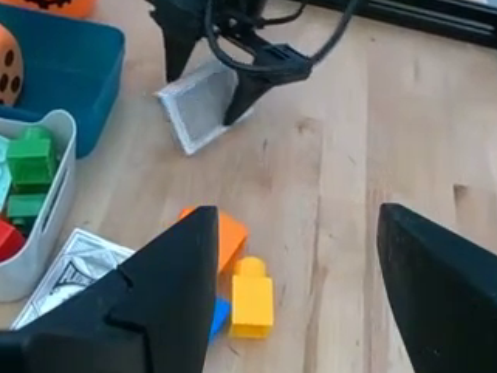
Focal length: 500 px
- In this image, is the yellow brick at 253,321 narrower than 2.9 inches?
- Yes.
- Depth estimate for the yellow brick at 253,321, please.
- The yellow brick at 253,321 sits about 0.367 metres away.
